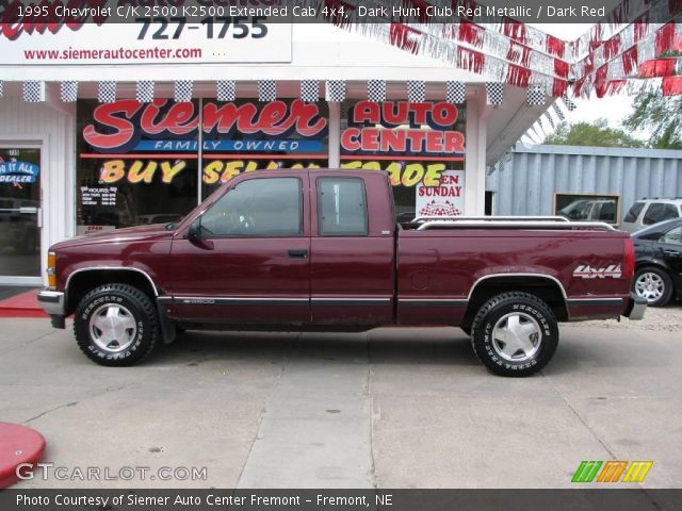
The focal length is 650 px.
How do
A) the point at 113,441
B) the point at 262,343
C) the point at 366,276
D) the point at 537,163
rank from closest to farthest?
the point at 113,441 < the point at 366,276 < the point at 262,343 < the point at 537,163

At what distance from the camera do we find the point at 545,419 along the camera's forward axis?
4.96 meters

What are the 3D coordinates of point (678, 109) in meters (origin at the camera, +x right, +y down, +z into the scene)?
(10.23, -4.44, 19.70)

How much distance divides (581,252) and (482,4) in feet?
8.37

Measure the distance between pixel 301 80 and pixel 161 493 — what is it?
651cm

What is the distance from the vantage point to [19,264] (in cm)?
1041

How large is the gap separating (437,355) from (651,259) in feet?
16.7

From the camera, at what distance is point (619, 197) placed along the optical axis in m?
17.5

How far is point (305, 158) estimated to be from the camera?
9812 millimetres

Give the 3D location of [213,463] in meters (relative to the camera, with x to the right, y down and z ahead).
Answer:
(-0.80, 1.31, 4.09)

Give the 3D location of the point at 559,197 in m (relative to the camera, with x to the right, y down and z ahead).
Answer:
(6.03, -1.60, 17.88)

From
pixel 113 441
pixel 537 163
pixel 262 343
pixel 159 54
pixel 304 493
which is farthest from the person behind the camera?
pixel 537 163

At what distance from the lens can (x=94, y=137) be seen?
10000 mm

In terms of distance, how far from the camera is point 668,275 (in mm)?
10062

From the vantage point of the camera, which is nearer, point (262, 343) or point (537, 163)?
point (262, 343)

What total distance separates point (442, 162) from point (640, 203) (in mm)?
7038

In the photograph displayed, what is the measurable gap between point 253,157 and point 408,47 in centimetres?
400

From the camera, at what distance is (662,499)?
3.67 metres

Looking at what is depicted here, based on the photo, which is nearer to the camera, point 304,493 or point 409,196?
point 304,493

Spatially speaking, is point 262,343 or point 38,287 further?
point 38,287

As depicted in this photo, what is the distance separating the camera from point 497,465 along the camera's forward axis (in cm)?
409

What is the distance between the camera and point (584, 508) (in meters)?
3.58

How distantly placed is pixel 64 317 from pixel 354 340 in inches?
125
